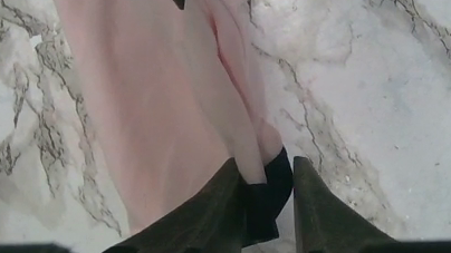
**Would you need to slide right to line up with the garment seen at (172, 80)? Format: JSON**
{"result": false}

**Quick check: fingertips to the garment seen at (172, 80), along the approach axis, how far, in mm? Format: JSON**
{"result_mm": 81}

